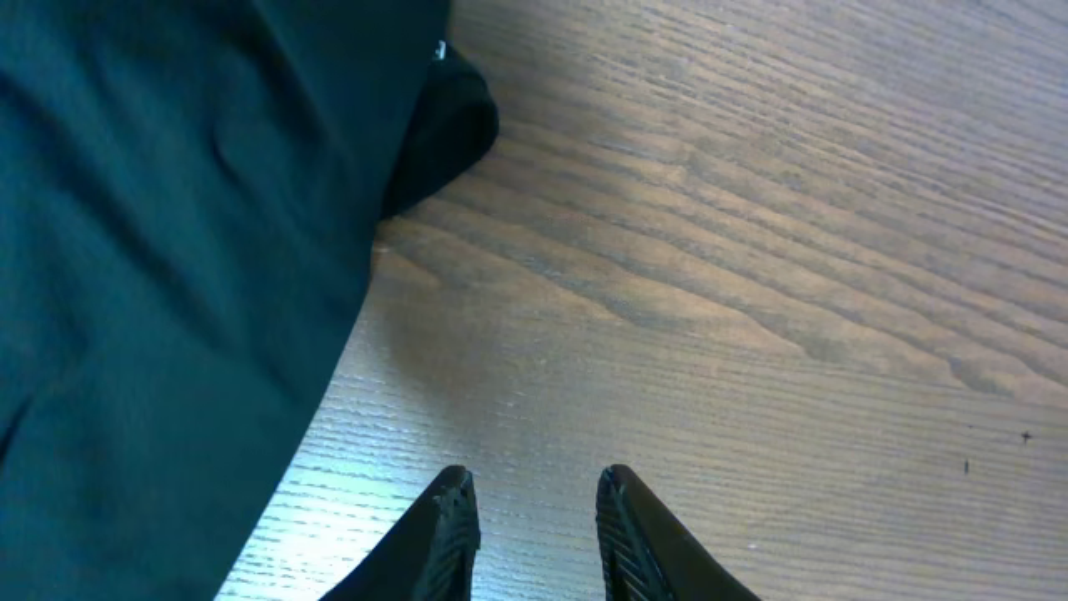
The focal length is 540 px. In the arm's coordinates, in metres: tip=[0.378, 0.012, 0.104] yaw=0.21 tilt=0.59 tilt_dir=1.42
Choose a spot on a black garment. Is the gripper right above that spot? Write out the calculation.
Black garment: pixel (212, 122)
Where the gripper would land: (465, 416)
Error right in the picture ≈ -0.083 m
Error up in the picture ≈ 0.094 m
Picture right, in the arm's axes = (cos(yaw), sin(yaw)) = (cos(0.21), sin(0.21)) = (0.978, 0.208)
Picture up, in the arm's axes = (-sin(yaw), cos(yaw)) = (-0.208, 0.978)
Move = error right × picture right + error up × picture up = -0.083 × (0.978, 0.208) + 0.094 × (-0.208, 0.978) = (-0.101, 0.075) m
Goal = tip + move = (0.378, 0.012) + (-0.101, 0.075) = (0.277, 0.087) m
Distance to move = √((-0.101)² + 0.075²) = 0.126 m
Lined up (within 0.02 m)? 0.126 ≥ 0.02, so no
